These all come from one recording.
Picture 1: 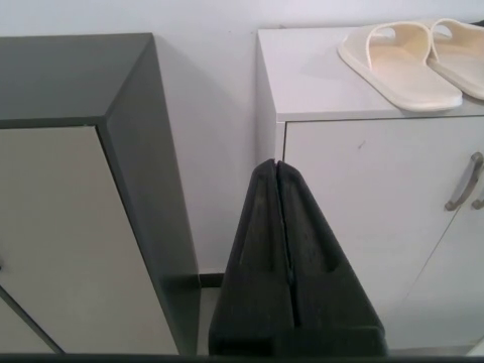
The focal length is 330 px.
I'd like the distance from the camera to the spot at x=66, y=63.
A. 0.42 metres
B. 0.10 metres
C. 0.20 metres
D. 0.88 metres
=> A
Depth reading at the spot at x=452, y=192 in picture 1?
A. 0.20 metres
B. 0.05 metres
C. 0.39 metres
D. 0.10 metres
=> C
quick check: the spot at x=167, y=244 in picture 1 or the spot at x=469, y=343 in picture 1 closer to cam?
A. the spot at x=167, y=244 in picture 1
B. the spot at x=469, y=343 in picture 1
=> A
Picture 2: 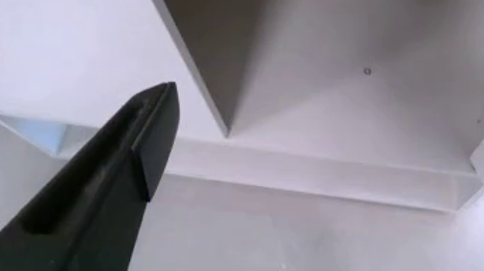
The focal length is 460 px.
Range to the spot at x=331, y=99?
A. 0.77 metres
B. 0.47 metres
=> B
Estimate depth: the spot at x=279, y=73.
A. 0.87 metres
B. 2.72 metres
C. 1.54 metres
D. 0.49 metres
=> D
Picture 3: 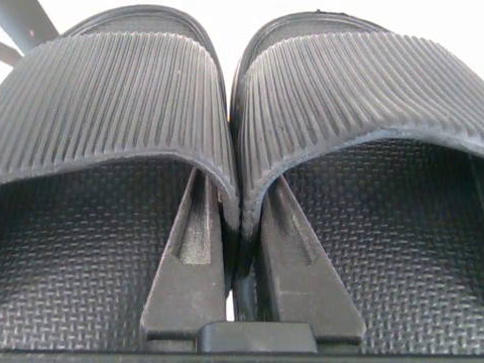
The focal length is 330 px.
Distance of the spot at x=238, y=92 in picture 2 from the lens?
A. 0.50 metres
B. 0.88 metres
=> A
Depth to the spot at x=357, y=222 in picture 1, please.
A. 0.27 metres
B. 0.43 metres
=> B
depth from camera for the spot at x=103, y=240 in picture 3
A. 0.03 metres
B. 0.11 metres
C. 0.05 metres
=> B
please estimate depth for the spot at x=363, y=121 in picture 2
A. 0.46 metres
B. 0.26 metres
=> A
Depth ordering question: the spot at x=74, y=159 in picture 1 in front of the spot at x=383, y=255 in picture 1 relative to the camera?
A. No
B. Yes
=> B
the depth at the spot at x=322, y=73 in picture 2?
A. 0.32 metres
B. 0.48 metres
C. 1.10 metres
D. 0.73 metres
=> B
